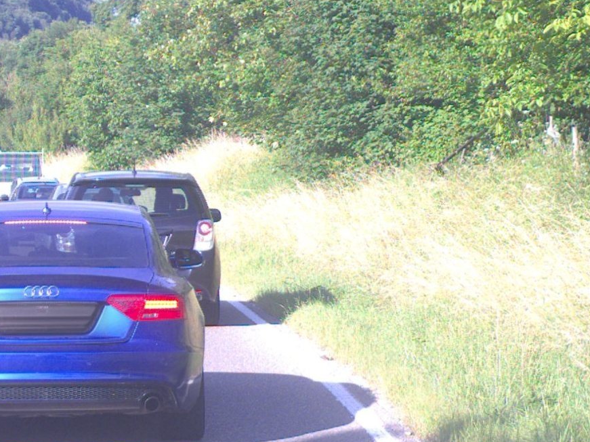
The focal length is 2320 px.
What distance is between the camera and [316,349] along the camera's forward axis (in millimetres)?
20776

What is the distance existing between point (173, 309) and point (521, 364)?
5.51m

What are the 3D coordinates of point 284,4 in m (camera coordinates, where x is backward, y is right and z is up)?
(-56.16, -0.24, 5.21)

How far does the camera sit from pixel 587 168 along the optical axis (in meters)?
32.6

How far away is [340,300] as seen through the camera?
26.8m

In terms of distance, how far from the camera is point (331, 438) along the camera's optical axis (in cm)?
1378

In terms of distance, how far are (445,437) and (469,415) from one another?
299 millimetres

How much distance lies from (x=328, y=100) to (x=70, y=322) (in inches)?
1635

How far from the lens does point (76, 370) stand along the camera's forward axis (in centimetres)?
1226

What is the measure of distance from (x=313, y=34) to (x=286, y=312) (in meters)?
24.9

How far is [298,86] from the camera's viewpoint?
54.3m

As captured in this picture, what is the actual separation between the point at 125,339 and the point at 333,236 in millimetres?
24566

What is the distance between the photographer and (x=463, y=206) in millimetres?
36447

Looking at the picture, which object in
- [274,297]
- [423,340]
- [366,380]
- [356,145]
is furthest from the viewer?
[356,145]

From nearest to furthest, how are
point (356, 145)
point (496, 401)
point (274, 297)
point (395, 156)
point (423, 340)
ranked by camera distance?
point (496, 401) → point (423, 340) → point (274, 297) → point (395, 156) → point (356, 145)

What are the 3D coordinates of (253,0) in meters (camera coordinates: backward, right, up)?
(-58.48, -1.04, 5.53)

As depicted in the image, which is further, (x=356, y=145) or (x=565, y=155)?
(x=356, y=145)

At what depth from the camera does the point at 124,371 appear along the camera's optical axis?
1228cm

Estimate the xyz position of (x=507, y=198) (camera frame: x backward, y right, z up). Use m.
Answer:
(-36.31, 3.31, 0.35)

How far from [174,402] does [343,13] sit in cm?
3873

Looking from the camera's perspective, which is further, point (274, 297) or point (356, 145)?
point (356, 145)

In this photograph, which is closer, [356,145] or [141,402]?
[141,402]

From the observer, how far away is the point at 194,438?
13.0 m
